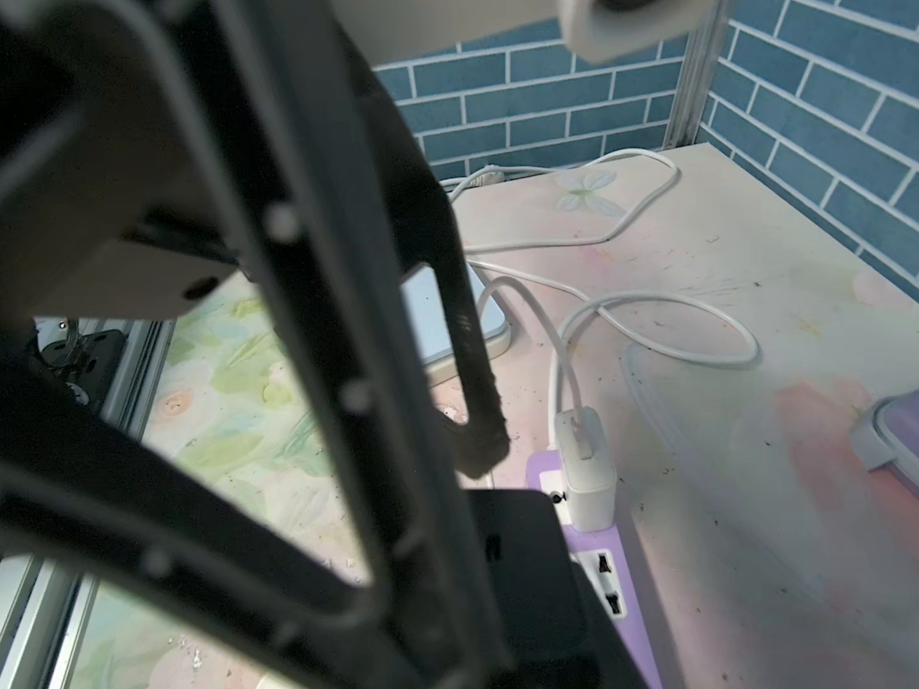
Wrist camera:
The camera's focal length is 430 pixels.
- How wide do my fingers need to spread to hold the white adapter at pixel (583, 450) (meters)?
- Around 0.027 m across.
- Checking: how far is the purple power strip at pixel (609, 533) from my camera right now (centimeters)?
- I'd say 26.2 cm.
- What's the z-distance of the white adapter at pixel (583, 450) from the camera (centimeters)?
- Its depth is about 23.0 cm.
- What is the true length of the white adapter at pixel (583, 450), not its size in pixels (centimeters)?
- I'd put the white adapter at pixel (583, 450) at 6.3 cm.
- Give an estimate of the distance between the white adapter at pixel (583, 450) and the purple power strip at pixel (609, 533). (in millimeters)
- I'd say 67 mm.
